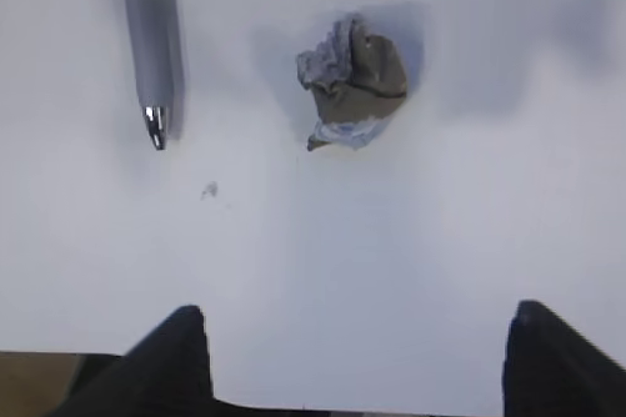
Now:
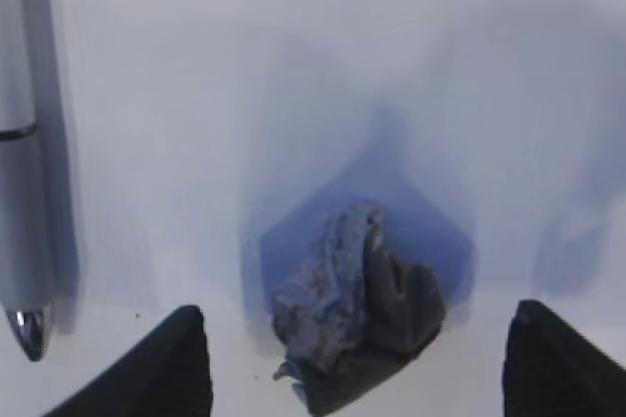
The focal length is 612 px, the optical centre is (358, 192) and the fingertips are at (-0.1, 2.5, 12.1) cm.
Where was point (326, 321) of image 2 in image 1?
[327, 67]
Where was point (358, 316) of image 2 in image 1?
[346, 67]
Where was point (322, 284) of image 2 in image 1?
[326, 55]
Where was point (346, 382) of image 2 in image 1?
[338, 95]
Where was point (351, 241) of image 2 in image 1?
[343, 33]
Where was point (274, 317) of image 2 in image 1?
[298, 71]
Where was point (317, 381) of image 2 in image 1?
[322, 94]
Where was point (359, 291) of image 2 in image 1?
[347, 55]
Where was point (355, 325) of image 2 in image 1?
[345, 71]
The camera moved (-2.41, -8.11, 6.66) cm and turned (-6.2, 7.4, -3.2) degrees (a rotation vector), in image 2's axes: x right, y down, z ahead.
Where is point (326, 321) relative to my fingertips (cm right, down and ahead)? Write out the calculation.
Match in image 1: (327, 67)
Lens distortion: small
With the camera's turn undone = (327, 67) rotated by (6.2, -7.4, 3.2) degrees = (254, -10)
Parallax in y = -10 − 321 = -331 px
Pixels from centre = -10 − 192 = -202 px
Depth = (focal length × move down − pixels from centre × move ahead) / parallax = (612 × (-8.11) − (-202) × 6.66) / (-331) = (-4963.32 − (-1345.32)) / (-331) = -3618 / (-331) = 10.9 cm
Right of the camera = (x − centre x) × depth / focal length = (326 − 358) × 10.9 / 612 = -0.6 cm
Down from the camera = (y − centre y) × depth / focal length = (321 − 192) × 10.9 / 612 = 2.3 cm
From the fingertips = (right, down, depth) − fingertips = (-0.6, 2.3, 10.9) − (-0.1, 2.5, 12.1) = (-0.5, -0.2, -1.2) cm
Would the fingertips close on that exact spot? yes
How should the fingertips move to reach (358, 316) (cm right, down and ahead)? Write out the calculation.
Match in image 1: (346, 67)
Lens distortion: small
With the camera's turn undone = (346, 67) rotated by (6.2, -7.4, 3.2) degrees = (274, -8)
Parallax in y = -8 − 316 = -324 px
Pixels from centre = -8 − 192 = -200 px
Depth = (focal length × move down − pixels from centre × move ahead) / parallax = (612 × (-8.11) − (-200) × 6.66) / (-324) = (-4963.32 − (-1332)) / (-324) = -3631.32 / (-324) = 11.2 cm
Right of the camera = (x − centre x) × depth / focal length = (358 − 358) × 11.2 / 612 = 0.0 cm
Down from the camera = (y − centre y) × depth / focal length = (316 − 192) × 11.2 / 612 = 2.3 cm
From the fingertips = (right, down, depth) − fingertips = (0.0, 2.3, 11.2) − (-0.1, 2.5, 12.1) = (0.1, -0.2, -0.9) cm
Would the fingertips close on that exact spot? yes
